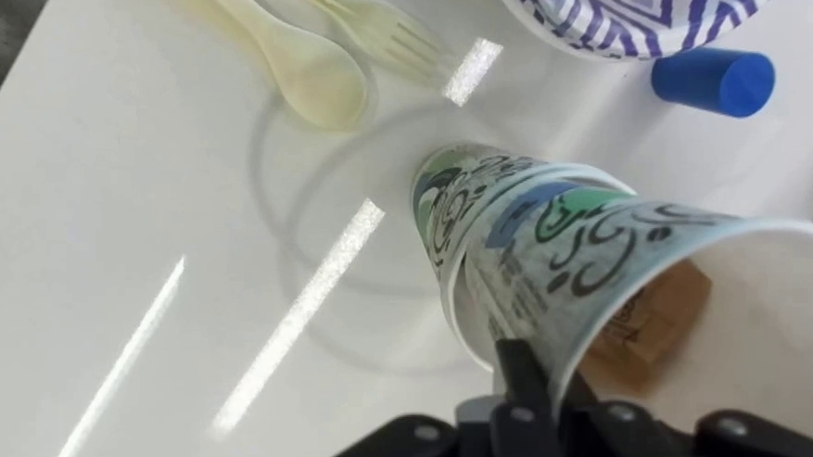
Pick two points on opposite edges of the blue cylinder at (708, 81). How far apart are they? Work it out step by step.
Physical size ≈ 6.3 cm
Edge pixels: (650, 75), (773, 88)
Apparent size = √((773 - 650)² + (88 - 75)²) = 124 px
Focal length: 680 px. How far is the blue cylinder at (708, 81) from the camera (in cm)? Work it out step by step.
Distance = focal length × physical size / apparent size = 680 × 6.3 / 124 = 34.5 cm
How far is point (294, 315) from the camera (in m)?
0.375
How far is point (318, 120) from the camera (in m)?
0.332
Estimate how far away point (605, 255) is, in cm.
15.2
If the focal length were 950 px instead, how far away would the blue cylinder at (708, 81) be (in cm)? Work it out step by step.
Distance = focal length × physical size / apparent size = 950 × 6.3 / 124 = 48.3 cm
